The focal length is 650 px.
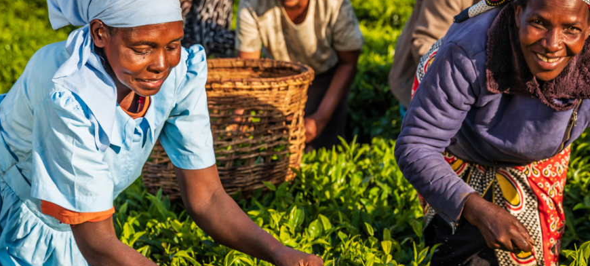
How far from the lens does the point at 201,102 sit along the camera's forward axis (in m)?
2.07

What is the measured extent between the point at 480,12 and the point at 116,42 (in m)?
1.22

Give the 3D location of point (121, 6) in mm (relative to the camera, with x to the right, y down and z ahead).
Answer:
(-424, -311, 1657)

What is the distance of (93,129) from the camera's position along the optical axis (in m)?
1.72

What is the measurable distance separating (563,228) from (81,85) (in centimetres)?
206

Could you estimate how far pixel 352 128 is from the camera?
5144mm

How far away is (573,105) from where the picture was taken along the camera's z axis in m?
2.06

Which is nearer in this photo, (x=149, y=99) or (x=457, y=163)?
(x=149, y=99)

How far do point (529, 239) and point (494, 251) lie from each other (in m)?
0.46

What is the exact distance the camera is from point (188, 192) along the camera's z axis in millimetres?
2128

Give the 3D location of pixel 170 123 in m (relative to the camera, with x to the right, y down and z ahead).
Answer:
(-0.38, -0.03, 2.07)

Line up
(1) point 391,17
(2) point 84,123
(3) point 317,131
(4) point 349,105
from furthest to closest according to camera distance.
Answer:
1. (1) point 391,17
2. (4) point 349,105
3. (3) point 317,131
4. (2) point 84,123

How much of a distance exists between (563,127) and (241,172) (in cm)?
157

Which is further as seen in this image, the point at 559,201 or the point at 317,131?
the point at 317,131

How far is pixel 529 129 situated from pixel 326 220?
89 centimetres

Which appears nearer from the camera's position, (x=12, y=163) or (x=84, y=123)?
(x=84, y=123)

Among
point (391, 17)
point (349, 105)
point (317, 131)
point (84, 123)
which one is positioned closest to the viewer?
point (84, 123)

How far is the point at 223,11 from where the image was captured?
4.34 meters

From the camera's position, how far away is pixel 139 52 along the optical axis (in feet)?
5.69

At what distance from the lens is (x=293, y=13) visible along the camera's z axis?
405 centimetres

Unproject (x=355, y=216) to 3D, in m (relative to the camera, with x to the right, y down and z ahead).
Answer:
(0.25, 0.35, 2.70)

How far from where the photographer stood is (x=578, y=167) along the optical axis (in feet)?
10.2

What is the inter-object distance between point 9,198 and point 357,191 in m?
1.45
